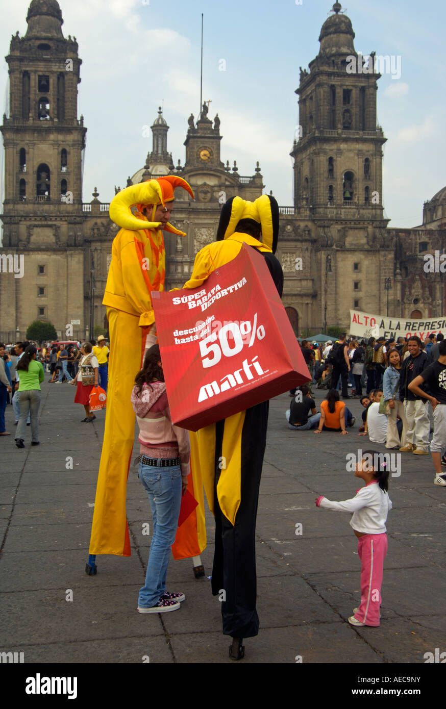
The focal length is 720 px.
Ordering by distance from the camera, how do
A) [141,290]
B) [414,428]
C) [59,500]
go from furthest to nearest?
1. [414,428]
2. [59,500]
3. [141,290]

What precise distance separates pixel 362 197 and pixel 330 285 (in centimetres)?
777

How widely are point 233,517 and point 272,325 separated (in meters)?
0.90

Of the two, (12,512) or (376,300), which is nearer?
(12,512)

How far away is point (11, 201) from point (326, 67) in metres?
27.7

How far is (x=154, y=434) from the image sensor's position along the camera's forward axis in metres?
3.77

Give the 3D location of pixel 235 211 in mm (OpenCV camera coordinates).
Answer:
(65, -742, 3719)

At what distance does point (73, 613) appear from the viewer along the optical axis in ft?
12.2

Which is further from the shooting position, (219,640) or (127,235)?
(127,235)

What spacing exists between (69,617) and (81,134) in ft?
185

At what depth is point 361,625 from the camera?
11.6ft

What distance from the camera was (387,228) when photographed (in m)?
59.7

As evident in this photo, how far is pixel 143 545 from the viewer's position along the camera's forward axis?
195 inches

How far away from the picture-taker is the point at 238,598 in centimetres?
320

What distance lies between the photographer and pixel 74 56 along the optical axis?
56500mm

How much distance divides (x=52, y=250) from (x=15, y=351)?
147 ft

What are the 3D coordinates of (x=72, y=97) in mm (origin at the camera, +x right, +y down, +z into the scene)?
(-11652, -19921, 55594)

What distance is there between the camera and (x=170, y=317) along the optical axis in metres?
3.58

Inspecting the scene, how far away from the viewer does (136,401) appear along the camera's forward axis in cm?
376

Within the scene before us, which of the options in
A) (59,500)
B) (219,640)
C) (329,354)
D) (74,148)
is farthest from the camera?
(74,148)

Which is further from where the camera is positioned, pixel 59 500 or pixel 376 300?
pixel 376 300

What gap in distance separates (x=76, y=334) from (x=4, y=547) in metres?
50.9

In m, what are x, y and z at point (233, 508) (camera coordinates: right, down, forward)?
(0.05, 0.70, 3.25)
